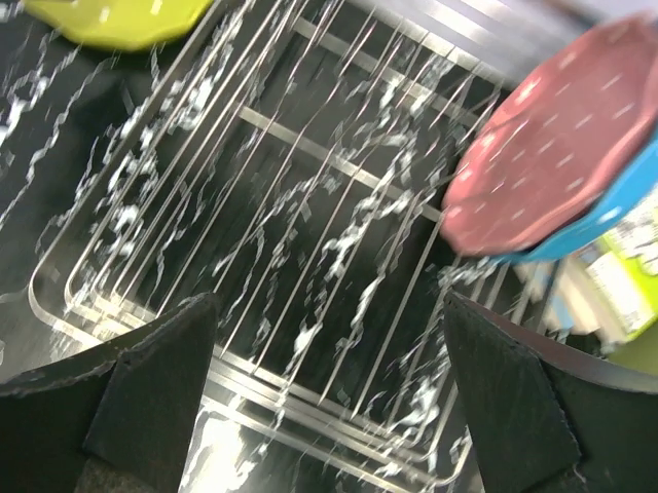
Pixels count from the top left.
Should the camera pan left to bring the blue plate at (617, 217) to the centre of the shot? no
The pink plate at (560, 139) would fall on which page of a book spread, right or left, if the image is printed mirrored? left
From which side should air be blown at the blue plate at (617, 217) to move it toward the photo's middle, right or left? right
